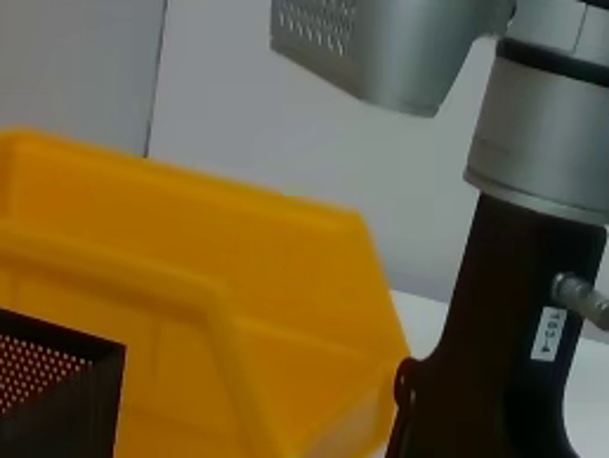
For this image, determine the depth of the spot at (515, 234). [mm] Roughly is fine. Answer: 429
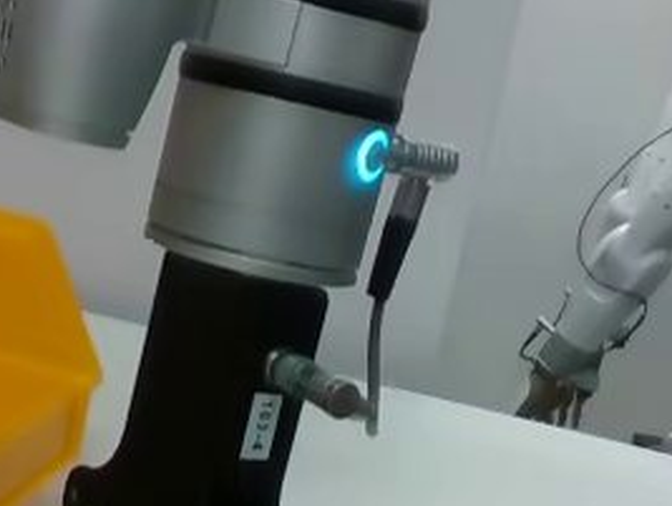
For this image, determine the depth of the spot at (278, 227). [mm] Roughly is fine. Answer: 349
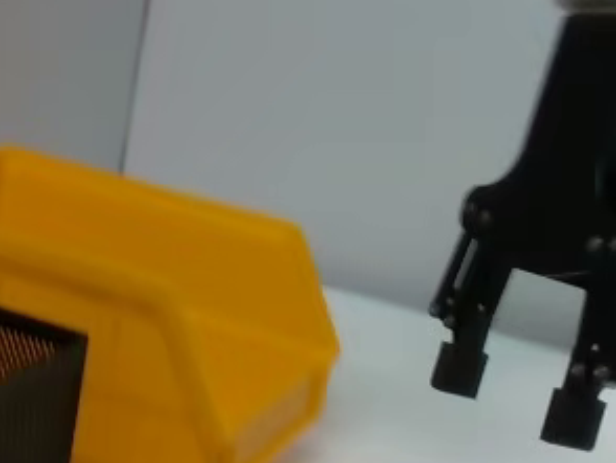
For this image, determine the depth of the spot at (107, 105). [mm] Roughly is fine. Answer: 965
